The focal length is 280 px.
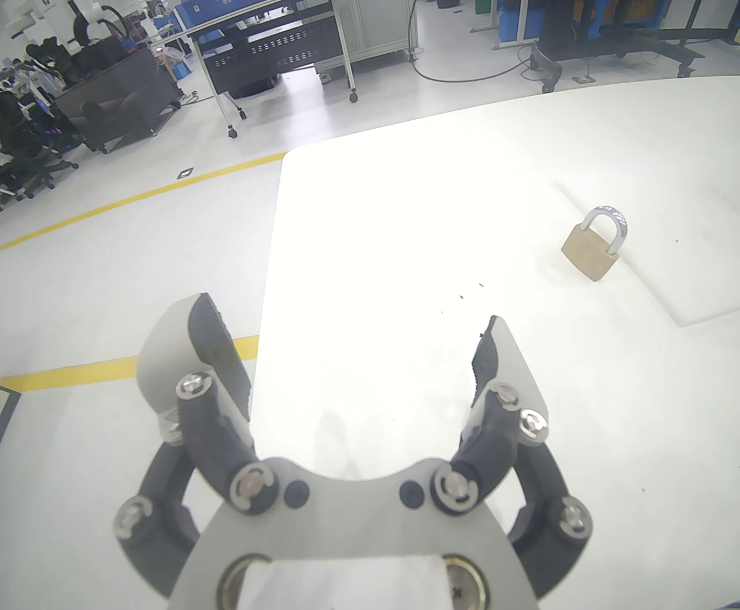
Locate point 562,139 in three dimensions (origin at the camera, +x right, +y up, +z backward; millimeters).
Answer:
(275, 224, -356)

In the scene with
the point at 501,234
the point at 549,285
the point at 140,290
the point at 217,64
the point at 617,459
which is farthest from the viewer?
the point at 217,64

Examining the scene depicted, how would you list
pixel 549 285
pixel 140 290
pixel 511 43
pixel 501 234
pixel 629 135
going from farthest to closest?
pixel 511 43 > pixel 140 290 > pixel 629 135 > pixel 501 234 > pixel 549 285

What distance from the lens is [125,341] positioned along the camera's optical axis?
4.584 feet

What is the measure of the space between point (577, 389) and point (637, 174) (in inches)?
11.31

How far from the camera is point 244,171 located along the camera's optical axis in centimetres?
205.2

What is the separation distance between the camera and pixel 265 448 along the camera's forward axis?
0.734ft

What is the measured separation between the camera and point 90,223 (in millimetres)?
2209

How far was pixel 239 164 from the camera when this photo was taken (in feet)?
6.98

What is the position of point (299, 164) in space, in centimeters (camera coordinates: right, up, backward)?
(-9.7, 23.0, -44.8)

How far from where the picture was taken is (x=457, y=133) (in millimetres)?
408

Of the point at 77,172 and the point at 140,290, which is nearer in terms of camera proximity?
the point at 140,290

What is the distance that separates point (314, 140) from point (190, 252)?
4.009ft

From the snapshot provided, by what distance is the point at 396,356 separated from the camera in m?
0.24

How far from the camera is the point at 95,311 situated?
61.77 inches

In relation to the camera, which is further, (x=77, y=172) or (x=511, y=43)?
(x=77, y=172)

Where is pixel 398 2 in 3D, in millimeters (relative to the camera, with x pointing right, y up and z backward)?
(343, 2636, -2217)

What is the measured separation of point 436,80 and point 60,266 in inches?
131.05

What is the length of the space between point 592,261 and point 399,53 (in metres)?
3.67

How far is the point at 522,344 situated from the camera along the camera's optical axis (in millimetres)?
227

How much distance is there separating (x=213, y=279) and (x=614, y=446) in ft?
5.39

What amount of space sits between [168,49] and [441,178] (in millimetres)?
6561

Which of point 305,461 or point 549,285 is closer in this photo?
point 305,461
